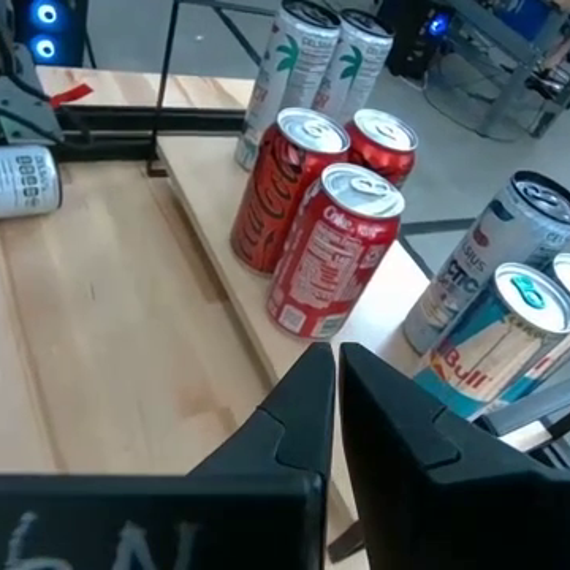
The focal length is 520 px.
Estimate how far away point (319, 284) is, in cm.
34.5
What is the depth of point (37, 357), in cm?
36.2
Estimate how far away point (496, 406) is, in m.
0.330
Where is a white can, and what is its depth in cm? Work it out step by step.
Position in the image: (304, 29)
Edge pixels: (256, 78), (313, 97)
Size in pixels = √((313 - 256)² + (97 - 78)²) = 60 px
Real size ≈ 5.3 cm
Distance = focal length × real size / size in pixels = 520 × 5.3 / 60 = 45.9 cm
